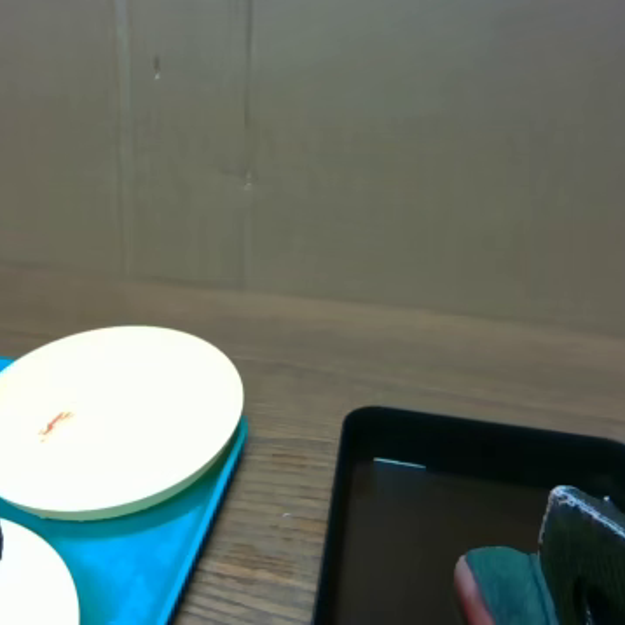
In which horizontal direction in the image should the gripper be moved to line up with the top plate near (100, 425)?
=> left
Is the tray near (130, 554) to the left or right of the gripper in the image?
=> left
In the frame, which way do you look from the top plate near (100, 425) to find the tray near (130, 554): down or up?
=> down
